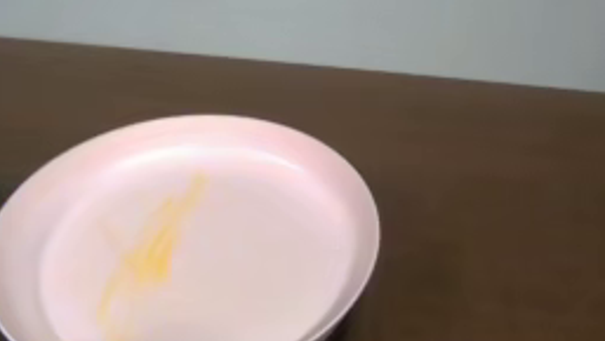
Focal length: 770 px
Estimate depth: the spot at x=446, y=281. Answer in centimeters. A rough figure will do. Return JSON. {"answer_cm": 39}
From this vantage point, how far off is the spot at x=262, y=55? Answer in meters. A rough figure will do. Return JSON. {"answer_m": 0.65}
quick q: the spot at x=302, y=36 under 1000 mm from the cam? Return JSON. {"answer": true}
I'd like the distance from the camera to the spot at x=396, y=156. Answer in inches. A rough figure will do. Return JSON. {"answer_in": 20}
